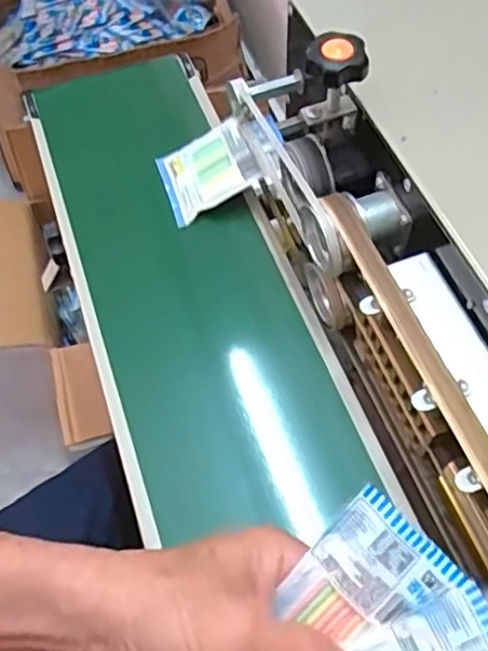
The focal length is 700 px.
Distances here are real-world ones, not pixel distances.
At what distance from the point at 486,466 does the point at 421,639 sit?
0.08 m

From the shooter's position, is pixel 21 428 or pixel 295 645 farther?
pixel 21 428

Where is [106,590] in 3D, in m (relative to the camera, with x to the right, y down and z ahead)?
(-0.060, 0.114, 0.322)

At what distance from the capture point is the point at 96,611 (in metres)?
0.32

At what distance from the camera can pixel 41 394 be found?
115.7cm

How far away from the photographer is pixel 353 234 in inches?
16.53

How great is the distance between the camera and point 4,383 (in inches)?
45.62

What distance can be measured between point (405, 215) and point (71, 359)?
1.930 feet

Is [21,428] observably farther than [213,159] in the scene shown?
Yes

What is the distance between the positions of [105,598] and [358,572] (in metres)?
0.11

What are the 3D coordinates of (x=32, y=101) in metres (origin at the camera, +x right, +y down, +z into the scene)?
(-0.185, -0.197, 0.589)

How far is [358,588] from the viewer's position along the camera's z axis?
0.33 meters

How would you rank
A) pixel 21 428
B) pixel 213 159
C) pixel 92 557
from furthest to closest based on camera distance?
pixel 21 428, pixel 213 159, pixel 92 557

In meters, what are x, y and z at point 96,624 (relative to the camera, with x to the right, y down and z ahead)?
(-0.063, 0.126, 0.318)

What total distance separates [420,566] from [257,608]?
3.01 inches

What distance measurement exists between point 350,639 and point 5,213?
81.0cm

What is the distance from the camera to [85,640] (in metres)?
0.32

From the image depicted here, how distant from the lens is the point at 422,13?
0.45 metres

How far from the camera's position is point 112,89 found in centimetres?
59.8

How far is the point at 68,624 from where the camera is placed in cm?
32.3

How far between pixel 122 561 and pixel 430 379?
175mm

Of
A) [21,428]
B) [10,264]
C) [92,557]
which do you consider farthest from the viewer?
[21,428]
